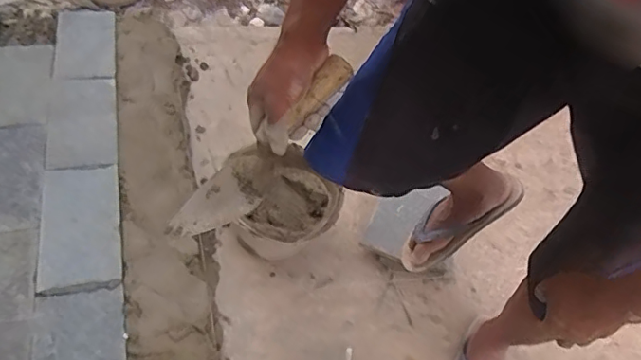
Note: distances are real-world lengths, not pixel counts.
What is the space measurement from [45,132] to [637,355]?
1.391 meters

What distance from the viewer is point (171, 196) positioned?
1.198m

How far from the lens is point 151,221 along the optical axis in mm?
1142

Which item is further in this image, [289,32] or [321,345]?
[321,345]

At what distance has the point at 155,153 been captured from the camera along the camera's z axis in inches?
49.42

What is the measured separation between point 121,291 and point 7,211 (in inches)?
12.19

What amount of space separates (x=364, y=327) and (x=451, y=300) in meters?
0.211

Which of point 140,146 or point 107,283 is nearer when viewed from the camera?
point 107,283

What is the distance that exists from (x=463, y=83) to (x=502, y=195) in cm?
43.5

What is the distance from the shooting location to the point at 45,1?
1751 millimetres

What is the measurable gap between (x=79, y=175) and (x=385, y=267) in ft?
2.309

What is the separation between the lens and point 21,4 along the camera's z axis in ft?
5.619

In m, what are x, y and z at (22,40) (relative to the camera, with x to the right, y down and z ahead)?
(-0.822, -0.385, 1.463)

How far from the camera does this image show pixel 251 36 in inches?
66.67

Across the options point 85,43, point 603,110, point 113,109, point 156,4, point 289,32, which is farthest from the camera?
point 156,4

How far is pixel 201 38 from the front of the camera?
1653mm

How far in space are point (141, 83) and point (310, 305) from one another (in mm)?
736

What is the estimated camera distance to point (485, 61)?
0.569m

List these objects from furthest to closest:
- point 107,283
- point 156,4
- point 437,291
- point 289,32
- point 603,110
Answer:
1. point 156,4
2. point 437,291
3. point 107,283
4. point 603,110
5. point 289,32

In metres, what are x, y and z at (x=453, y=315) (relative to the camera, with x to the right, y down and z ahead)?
(0.287, 0.291, 1.143)

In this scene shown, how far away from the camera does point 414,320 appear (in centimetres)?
112.4

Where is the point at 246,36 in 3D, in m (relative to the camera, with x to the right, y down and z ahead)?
(-0.237, -0.458, 1.693)

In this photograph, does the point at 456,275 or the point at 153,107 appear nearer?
the point at 456,275
